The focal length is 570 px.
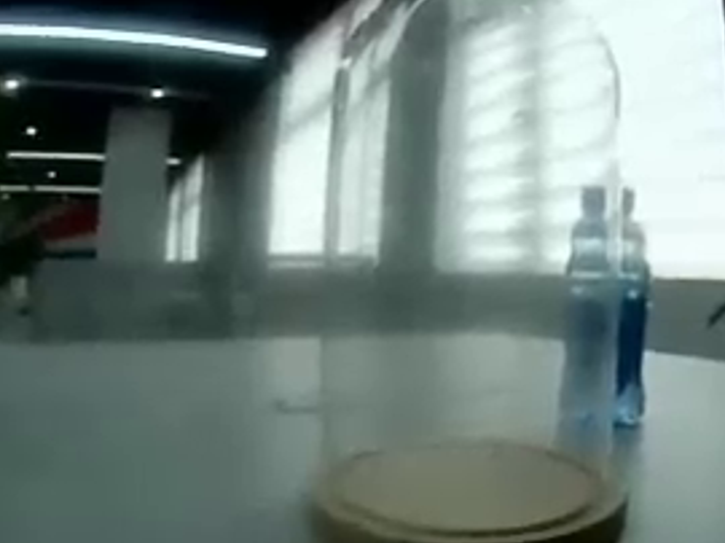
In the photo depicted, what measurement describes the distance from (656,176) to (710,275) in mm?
337

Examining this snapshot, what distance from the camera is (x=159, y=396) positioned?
0.597 m

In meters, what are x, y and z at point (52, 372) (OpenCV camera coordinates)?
(-0.461, 0.127, 0.734)

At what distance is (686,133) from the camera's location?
134.0cm

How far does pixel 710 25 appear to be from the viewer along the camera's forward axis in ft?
4.100

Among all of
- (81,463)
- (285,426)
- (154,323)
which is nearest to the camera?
(81,463)

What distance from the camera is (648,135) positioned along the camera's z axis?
4.783 feet

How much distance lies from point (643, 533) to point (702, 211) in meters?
1.318

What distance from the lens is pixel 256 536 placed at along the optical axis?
260 mm

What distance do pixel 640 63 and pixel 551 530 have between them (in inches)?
64.35

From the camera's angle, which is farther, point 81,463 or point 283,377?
point 283,377

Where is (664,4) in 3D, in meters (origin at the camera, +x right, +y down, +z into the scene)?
(0.838, -0.832, 1.391)

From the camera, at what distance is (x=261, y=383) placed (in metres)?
0.706

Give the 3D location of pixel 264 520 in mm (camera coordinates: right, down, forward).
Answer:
(-57, 128, 280)

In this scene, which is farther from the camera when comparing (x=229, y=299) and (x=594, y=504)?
(x=229, y=299)

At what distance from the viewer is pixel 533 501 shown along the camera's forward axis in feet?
0.843

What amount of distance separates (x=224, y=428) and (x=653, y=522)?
35.4 centimetres

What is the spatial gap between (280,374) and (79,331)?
553 millimetres

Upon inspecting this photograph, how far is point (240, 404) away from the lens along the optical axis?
22.55 inches

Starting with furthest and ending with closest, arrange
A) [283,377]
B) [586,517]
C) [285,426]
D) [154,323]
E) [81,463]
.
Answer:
[154,323]
[283,377]
[285,426]
[81,463]
[586,517]

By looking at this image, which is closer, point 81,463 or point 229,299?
point 81,463

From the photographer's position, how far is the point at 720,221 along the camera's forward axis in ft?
4.058

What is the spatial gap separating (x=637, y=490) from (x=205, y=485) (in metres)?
0.272
